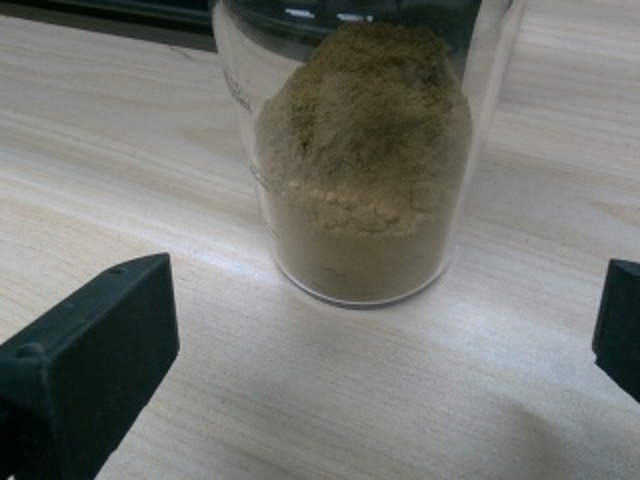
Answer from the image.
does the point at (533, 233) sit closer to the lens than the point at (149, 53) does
Yes
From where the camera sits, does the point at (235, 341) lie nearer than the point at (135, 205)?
Yes
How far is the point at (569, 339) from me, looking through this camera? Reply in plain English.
It's roughly 13.6cm from the lens.
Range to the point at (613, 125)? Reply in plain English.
Around 20.0cm.
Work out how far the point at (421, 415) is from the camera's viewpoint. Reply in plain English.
Close to 12.5cm.
